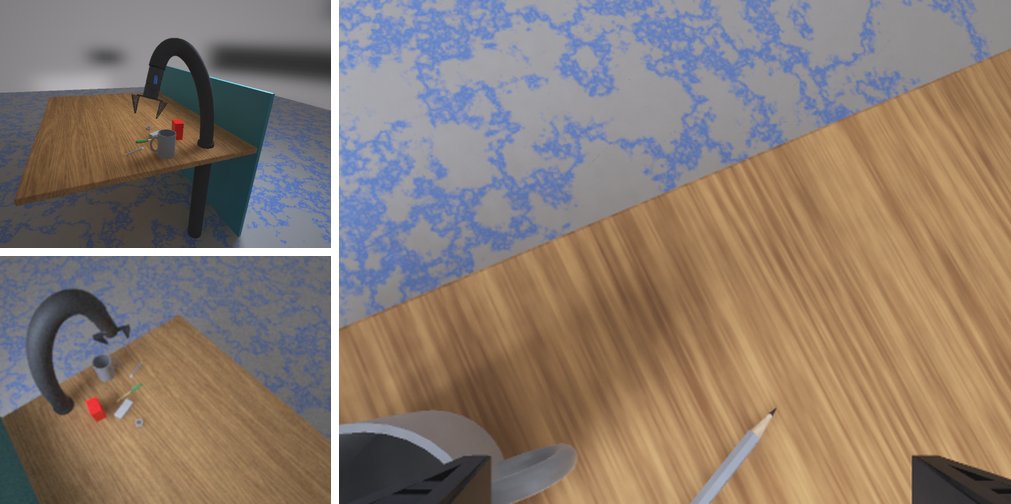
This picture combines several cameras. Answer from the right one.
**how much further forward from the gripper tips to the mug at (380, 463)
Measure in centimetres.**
16.4

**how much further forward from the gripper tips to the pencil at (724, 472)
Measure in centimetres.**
19.2

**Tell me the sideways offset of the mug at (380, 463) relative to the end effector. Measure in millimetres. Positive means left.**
151

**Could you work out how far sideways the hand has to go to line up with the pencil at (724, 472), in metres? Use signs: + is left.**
-0.030

